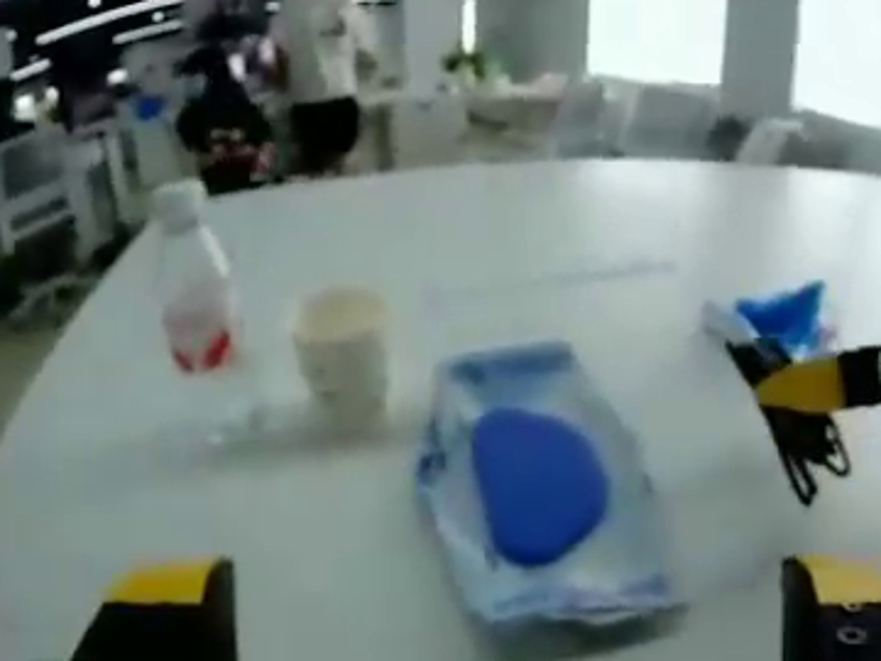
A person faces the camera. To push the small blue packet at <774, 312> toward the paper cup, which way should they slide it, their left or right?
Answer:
Right
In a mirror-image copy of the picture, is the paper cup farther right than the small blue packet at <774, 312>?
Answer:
Yes
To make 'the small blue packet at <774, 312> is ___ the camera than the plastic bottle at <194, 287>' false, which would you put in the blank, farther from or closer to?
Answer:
Closer to
